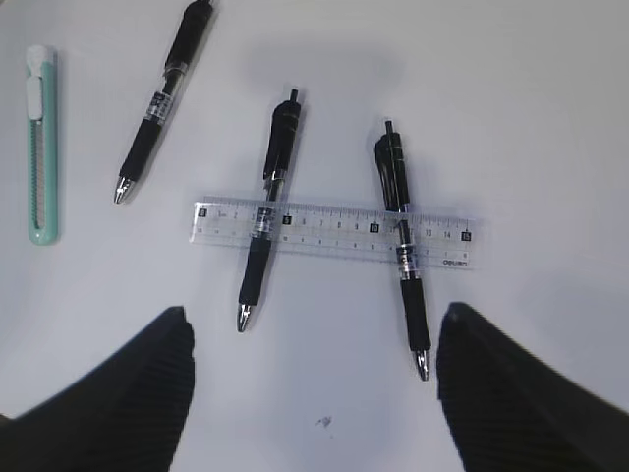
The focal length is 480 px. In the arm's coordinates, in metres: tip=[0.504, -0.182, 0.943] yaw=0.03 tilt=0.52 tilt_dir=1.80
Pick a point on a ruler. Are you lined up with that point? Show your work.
Ruler: pixel (335, 233)
Going straight down, the gripper lands at: (337, 282)
Error right in the image ≈ 0.000 m
Error up in the image ≈ 0.028 m
Image right, in the arm's axes = (cos(yaw), sin(yaw)) = (cos(0.03), sin(0.03)) = (1.000, 0.030)
Image up, in the arm's axes = (-sin(yaw), cos(yaw)) = (-0.030, 1.000)
Move = error right × image right + error up × image up = 0.000 × (1.000, 0.030) + 0.028 × (-0.030, 1.000) = (-0.001, 0.028) m
Goal = tip + move = (0.504, -0.182) + (-0.001, 0.028) = (0.503, -0.154) m
Length of the move = √((-0.001)² + 0.028²) = 0.028 m
Lined up (within 0.02 m)? 0.028 ≥ 0.02, so no
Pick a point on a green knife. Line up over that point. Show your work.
Green knife: pixel (42, 142)
Going straight down, the gripper lands at: (337, 282)
Error right in the image ≈ -0.181 m
Error up in the image ≈ 0.087 m
Image right, in the arm's axes = (cos(yaw), sin(yaw)) = (cos(0.03), sin(0.03)) = (1.000, 0.030)
Image up, in the arm's axes = (-sin(yaw), cos(yaw)) = (-0.030, 1.000)
Move = error right × image right + error up × image up = -0.181 × (1.000, 0.030) + 0.087 × (-0.030, 1.000) = (-0.184, 0.082) m
Goal = tip + move = (0.504, -0.182) + (-0.184, 0.082) = (0.320, -0.100) m
Length of the move = √((-0.184)² + 0.082²) = 0.201 m
Lined up before the move (within 0.02 m)? 0.201 ≥ 0.02, so no
